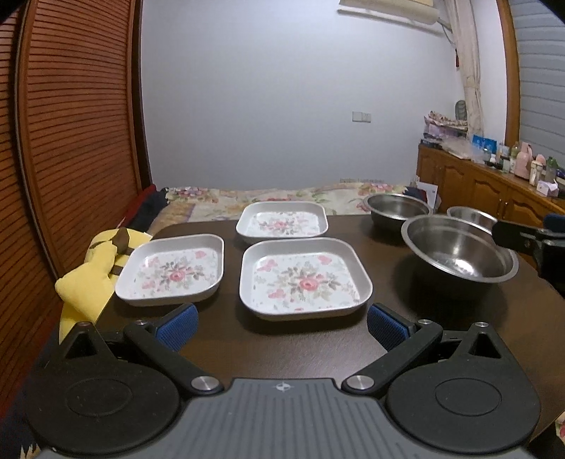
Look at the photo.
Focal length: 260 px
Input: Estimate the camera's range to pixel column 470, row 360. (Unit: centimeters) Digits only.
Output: 6
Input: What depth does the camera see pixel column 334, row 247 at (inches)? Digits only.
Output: 15
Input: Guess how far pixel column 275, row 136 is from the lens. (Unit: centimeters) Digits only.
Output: 204
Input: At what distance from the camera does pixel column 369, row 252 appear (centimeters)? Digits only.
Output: 39
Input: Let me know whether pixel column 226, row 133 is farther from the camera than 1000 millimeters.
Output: yes
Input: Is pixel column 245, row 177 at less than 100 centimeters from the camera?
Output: no
